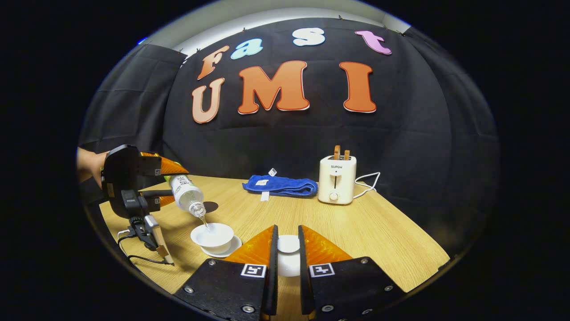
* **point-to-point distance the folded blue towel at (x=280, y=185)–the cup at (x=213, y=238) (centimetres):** 41
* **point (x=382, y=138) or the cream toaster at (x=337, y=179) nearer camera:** cream toaster at (x=337, y=179)
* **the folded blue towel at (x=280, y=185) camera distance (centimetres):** 58
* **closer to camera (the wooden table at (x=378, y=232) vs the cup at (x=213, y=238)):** cup
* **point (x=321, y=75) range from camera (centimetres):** 51
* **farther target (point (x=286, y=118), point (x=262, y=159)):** point (x=262, y=159)
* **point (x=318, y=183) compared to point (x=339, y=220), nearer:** point (x=339, y=220)
